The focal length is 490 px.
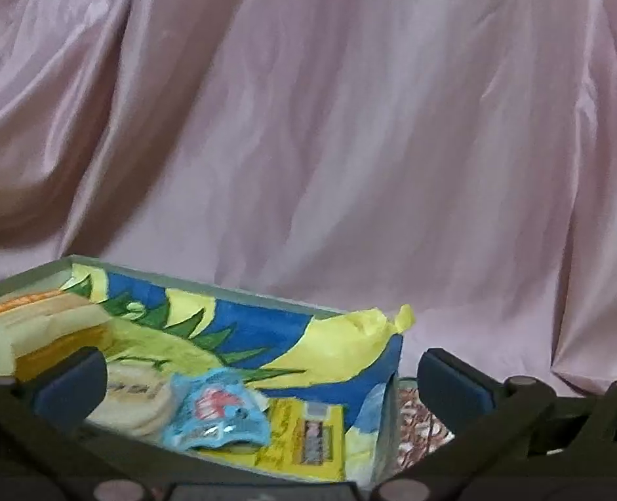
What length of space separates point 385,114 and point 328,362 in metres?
0.25

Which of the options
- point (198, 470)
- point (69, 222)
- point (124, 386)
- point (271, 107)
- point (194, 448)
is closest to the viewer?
point (198, 470)

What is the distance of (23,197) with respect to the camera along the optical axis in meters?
0.43

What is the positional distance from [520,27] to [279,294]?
404 millimetres

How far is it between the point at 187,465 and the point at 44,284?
312 mm

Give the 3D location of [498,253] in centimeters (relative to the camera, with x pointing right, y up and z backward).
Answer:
(22.6, -0.5, -54.7)

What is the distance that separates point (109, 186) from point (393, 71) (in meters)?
0.33

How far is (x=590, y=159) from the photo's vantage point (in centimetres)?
52.8

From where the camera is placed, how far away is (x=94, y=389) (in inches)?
4.30

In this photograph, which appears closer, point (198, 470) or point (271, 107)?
point (198, 470)

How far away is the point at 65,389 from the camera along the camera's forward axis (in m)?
0.10

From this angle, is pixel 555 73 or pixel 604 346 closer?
pixel 555 73

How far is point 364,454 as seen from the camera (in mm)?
278

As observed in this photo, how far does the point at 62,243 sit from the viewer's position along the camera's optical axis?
0.48 m

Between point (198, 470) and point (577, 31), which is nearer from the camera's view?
point (198, 470)

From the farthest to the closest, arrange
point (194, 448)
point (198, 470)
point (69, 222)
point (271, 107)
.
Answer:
point (271, 107) → point (69, 222) → point (194, 448) → point (198, 470)

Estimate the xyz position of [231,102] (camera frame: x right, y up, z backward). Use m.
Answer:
(-0.089, 0.173, -0.545)

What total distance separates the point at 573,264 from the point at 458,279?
0.511 feet

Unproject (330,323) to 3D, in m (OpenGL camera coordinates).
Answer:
(0.021, -0.068, -0.452)

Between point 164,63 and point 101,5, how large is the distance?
0.11 m

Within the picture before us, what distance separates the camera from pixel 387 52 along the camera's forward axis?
461 millimetres

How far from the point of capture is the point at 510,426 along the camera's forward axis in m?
0.07

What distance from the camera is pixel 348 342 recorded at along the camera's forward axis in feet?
1.43
